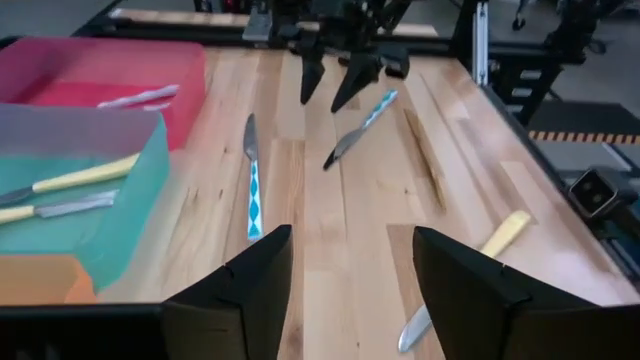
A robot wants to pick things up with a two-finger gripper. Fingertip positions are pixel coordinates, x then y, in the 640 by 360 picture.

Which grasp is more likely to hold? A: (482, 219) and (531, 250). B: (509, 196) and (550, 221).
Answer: A

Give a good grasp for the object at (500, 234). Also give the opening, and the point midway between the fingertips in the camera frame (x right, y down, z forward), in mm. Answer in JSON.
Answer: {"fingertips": [[489, 221], [524, 246]], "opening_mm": 41, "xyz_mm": [195, 54, 343]}

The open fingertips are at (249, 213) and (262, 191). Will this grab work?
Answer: No

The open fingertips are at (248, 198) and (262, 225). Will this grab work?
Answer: No

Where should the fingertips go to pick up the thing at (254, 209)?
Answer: [[240, 202], [272, 201]]

